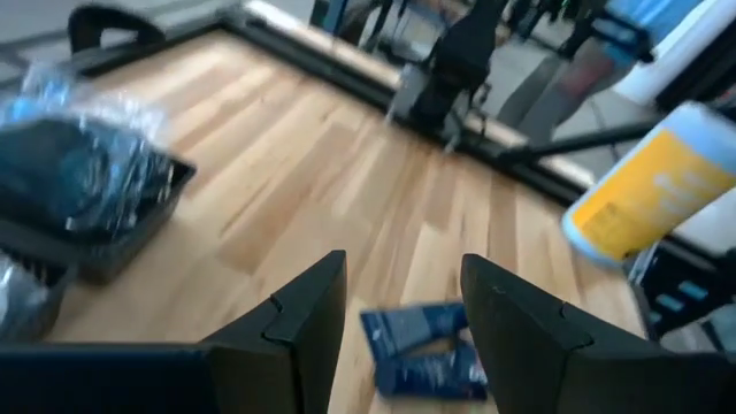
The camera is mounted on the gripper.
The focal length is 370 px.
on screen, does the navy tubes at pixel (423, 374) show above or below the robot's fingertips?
In the image, the navy tubes at pixel (423, 374) is below the robot's fingertips.
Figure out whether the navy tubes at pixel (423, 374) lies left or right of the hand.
I'm going with right.
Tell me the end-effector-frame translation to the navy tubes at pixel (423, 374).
Shift 0.031 meters right, 0.165 meters down and 0.133 meters forward.
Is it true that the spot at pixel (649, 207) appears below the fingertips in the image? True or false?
False.
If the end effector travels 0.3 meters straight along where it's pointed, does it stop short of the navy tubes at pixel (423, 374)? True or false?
False
